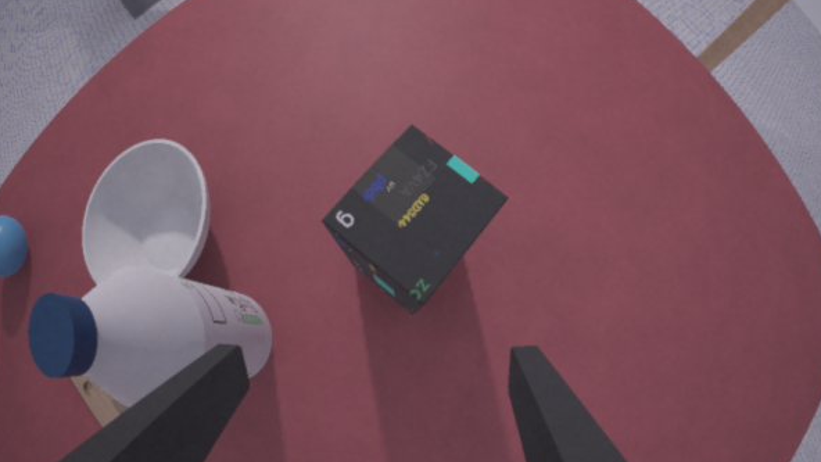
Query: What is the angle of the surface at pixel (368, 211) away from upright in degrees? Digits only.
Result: 90
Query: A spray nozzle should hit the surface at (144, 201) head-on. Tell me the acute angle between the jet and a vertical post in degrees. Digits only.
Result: 51
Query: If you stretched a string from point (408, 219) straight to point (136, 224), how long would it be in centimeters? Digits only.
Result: 25.3
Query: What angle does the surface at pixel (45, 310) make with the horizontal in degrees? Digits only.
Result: 0
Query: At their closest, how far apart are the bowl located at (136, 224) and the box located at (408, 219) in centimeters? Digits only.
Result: 9.7
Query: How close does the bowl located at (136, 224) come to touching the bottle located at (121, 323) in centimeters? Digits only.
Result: 0.7
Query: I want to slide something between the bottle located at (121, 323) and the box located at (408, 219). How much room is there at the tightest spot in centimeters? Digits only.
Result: 7.4
